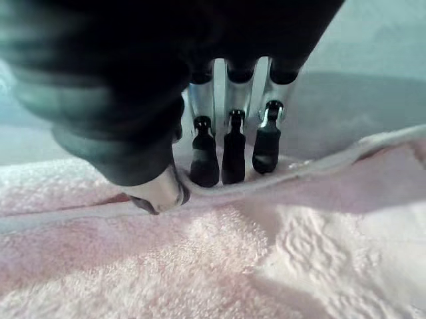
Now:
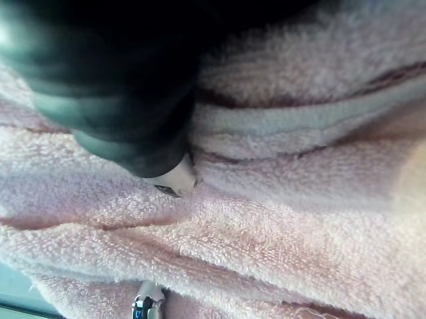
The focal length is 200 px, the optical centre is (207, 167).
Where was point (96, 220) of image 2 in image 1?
out of view
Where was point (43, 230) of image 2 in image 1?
out of view
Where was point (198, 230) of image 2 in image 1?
out of view
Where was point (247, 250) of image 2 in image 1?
out of view
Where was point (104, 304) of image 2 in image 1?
out of view
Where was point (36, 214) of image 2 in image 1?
out of view
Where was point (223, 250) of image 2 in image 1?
out of view
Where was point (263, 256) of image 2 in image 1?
out of view
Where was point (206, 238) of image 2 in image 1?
out of view
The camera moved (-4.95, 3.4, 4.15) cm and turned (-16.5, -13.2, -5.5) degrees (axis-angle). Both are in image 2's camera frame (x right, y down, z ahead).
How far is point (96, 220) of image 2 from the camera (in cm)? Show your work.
Same point in image 1: out of view, so can't triangulate
Estimated depth ≈ 9.2 cm
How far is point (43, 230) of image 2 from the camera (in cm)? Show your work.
Same point in image 1: out of view, so can't triangulate
Estimated depth ≈ 9.0 cm
